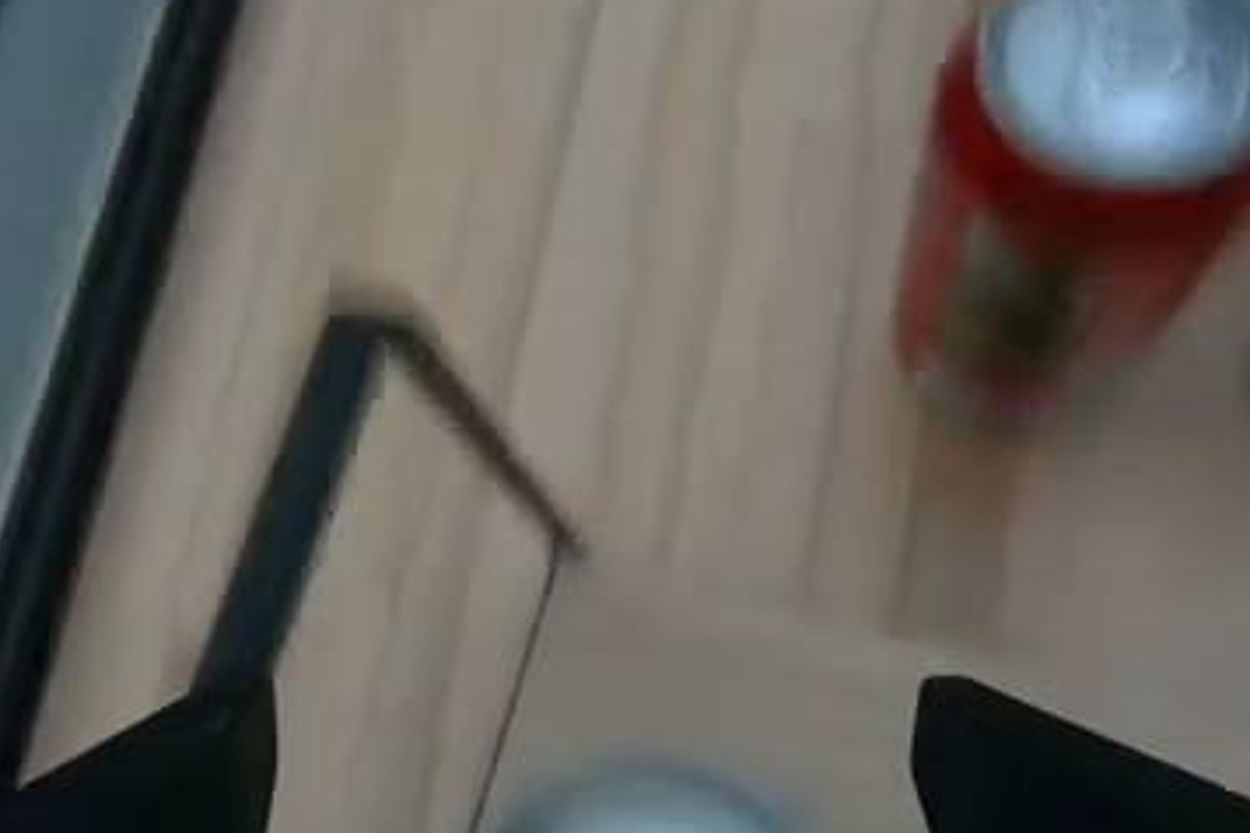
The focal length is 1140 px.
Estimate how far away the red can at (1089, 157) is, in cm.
21.5
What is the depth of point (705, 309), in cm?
33.6
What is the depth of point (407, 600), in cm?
33.4
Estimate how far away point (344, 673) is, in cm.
33.3
